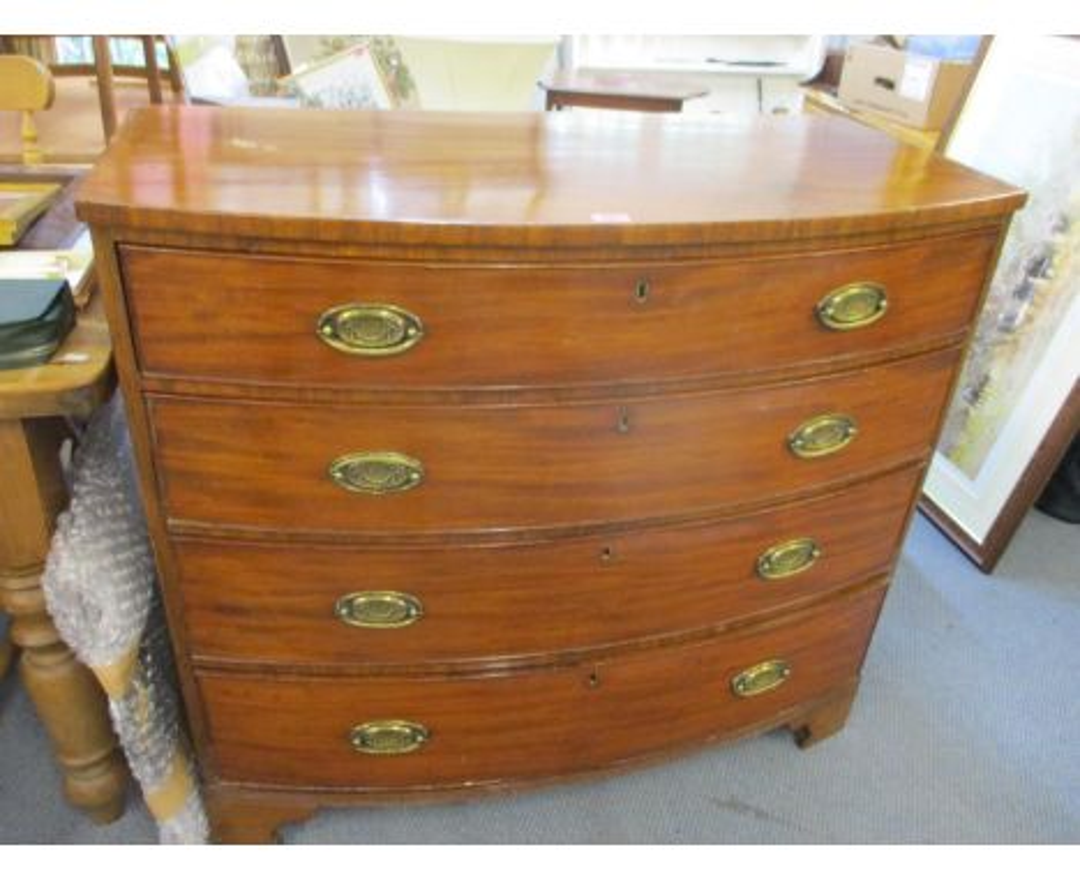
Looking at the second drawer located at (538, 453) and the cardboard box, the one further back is the cardboard box.
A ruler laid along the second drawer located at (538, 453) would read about 1.0 metres.
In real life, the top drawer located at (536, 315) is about 1.0 metres long.
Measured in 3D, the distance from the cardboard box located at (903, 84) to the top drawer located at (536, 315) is 2.0 metres.
